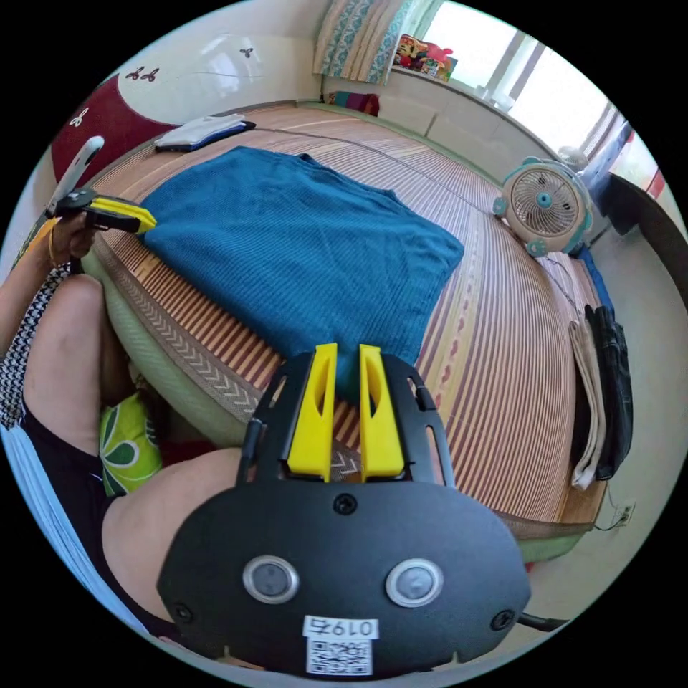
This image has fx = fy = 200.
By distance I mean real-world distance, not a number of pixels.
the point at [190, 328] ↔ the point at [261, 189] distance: 333 millimeters
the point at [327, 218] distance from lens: 338 millimeters
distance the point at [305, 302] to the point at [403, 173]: 663 millimeters
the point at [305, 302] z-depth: 248 millimeters
